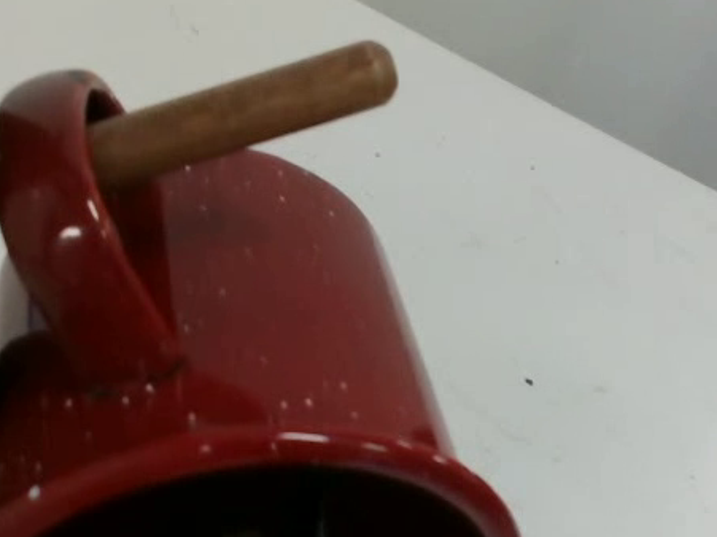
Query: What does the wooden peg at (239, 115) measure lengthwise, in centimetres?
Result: 4.5 cm
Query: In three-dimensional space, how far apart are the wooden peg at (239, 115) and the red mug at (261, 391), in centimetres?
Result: 4.0 cm
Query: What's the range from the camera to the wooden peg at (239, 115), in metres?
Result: 0.136 m
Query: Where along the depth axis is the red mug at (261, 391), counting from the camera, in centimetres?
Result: 14.1 cm
